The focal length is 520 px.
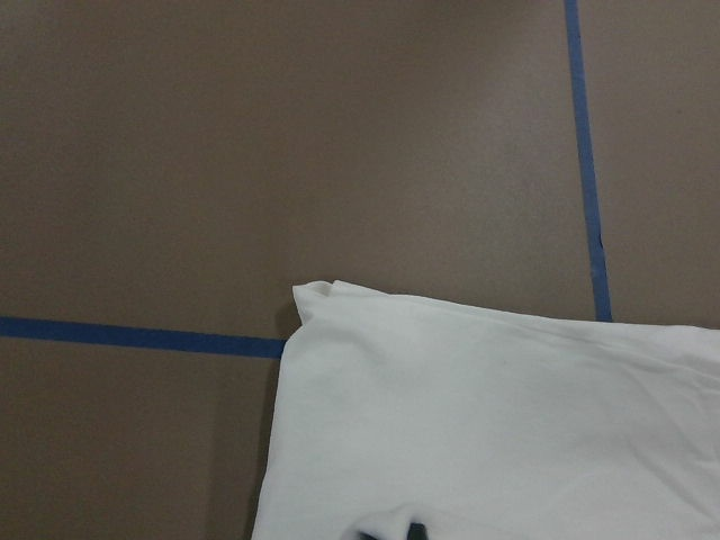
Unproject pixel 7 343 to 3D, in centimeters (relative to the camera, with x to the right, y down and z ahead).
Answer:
(-18.1, 3.6, 26.6)

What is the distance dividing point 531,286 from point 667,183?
12.8 cm

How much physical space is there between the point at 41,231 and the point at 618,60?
393 millimetres

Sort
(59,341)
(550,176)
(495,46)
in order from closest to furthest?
(59,341) → (550,176) → (495,46)

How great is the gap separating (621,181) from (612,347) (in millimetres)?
113

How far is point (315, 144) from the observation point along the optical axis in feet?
1.060

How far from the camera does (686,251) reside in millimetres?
332

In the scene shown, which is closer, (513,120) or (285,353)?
(285,353)

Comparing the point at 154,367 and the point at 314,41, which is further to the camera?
the point at 314,41

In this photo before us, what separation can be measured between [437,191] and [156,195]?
166 millimetres

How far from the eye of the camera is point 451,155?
33.3cm

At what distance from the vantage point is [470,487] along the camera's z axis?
10.59 inches

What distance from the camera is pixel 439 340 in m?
0.292

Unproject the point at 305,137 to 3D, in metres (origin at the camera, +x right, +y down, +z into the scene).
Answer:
(-0.034, -0.084, 0.324)

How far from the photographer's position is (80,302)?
0.908ft

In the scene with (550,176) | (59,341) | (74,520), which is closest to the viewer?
(74,520)

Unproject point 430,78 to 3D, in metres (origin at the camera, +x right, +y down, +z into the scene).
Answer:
(0.046, -0.130, 0.349)

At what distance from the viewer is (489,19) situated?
0.371m

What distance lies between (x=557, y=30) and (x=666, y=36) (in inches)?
3.43

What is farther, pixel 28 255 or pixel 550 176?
pixel 550 176

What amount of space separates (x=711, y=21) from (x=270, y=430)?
438mm

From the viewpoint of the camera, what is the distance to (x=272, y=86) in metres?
0.332

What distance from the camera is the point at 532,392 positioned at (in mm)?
290
